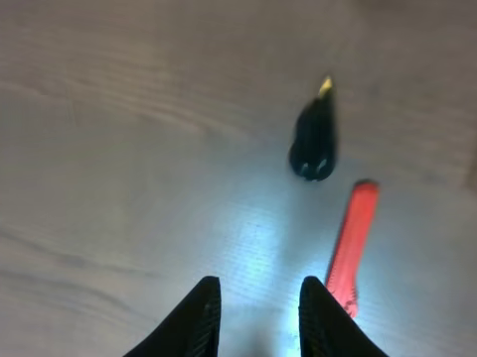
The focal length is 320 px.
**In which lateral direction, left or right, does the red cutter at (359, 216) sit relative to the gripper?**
right

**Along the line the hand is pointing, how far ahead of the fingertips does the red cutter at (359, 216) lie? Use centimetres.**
20.3

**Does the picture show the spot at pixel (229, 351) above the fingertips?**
no

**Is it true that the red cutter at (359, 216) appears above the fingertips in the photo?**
yes

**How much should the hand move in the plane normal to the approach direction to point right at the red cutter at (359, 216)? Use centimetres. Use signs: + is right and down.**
[10.1, 10.4]

